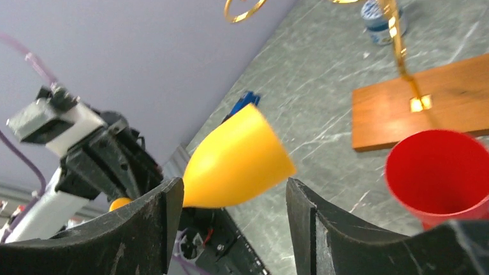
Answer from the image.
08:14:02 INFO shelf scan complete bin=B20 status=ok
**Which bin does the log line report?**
Bin B20

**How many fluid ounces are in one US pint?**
16 fluid ounces

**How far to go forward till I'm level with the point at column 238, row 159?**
64 millimetres.

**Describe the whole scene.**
A camera looks past dark gripper fingers at a speckled grey surface with several objects on it. A yellow-orange object is near the fingers, with a red container and a wooden board with a gold-coloured stand to the right. Black and white machinery with purple cables is on the left.

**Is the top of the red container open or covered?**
The top of the red container is open.

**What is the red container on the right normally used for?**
It looks like a cup, which is normally used for holding drinks.

